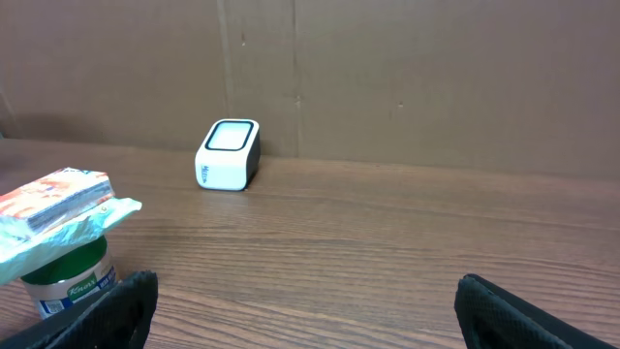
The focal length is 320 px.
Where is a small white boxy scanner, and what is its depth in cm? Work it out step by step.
Pixel: (229, 151)
Opposite edges: (196, 155), (260, 155)
Apparent size = 260 − 196 = 64 px
Actual size ≈ 11.1 cm
Distance = focal length × actual size / apparent size = 320 × 11.1 / 64 = 55.5 cm
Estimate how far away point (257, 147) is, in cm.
57.2
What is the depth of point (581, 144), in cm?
52.6
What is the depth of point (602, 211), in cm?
44.9
